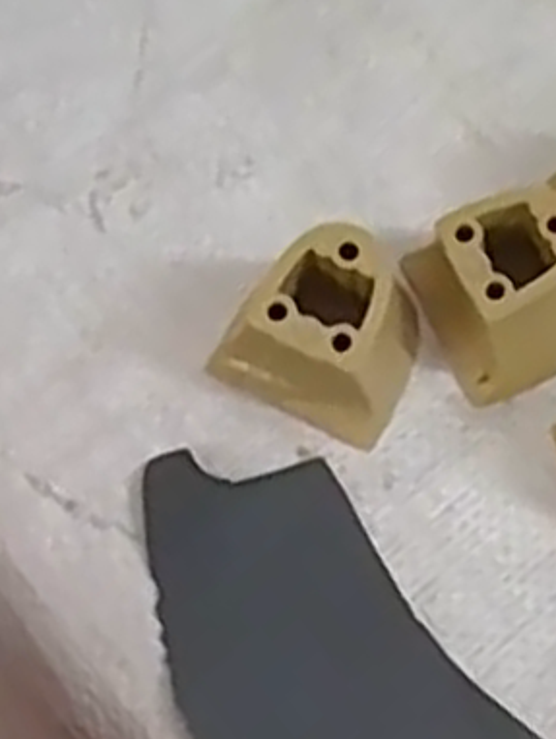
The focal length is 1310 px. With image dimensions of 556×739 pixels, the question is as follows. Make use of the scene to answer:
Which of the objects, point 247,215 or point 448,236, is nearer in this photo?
point 448,236

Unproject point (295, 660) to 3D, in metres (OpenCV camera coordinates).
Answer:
(0.004, 0.064, 0.293)

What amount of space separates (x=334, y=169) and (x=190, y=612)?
0.121m

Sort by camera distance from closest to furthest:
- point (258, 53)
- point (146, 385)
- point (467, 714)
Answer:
1. point (467, 714)
2. point (146, 385)
3. point (258, 53)

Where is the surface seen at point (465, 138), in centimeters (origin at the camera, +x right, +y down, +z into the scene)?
(5.0, -6.2, 34.5)

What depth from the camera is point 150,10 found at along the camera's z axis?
1.182 feet

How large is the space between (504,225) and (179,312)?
8.2 cm

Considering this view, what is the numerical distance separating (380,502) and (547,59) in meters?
0.136

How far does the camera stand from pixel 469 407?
12.41 inches

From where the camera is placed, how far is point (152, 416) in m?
0.312

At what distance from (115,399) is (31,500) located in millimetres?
30

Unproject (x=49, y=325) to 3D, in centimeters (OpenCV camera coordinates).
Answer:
(-5.5, -1.1, 32.2)

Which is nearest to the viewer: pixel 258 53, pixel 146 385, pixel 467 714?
pixel 467 714

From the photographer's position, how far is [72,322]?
1.056 ft

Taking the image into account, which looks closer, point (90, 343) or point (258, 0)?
point (90, 343)

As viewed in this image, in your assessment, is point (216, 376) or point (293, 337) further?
point (216, 376)

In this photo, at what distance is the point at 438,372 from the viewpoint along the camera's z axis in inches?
12.62

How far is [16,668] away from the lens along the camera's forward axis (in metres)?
0.316

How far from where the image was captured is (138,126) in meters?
0.344

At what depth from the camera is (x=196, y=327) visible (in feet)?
1.056

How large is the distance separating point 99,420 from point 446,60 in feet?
0.449

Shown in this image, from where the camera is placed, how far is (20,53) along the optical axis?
1.149 feet

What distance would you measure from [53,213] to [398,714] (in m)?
0.148
